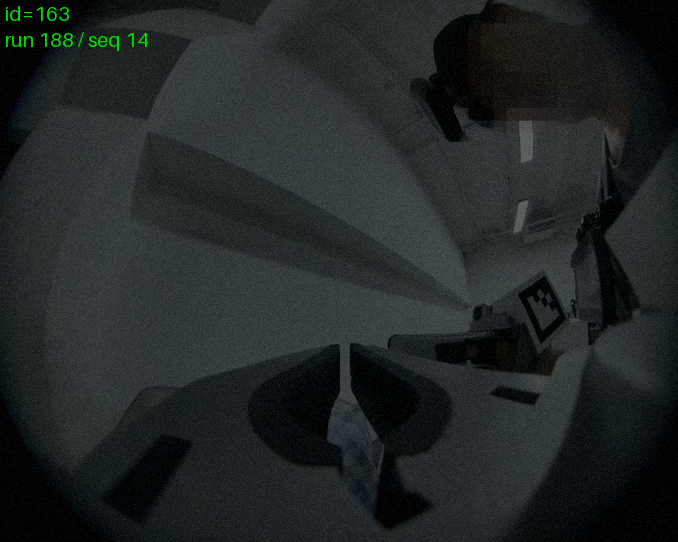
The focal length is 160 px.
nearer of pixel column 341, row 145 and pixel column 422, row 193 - Pixel column 341, row 145.
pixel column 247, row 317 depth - 15 inches.
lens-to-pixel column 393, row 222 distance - 31 inches.
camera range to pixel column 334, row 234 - 23 inches.
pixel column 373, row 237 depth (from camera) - 24 inches.
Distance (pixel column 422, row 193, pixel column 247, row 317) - 75 inches.
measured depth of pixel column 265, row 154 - 13 inches.
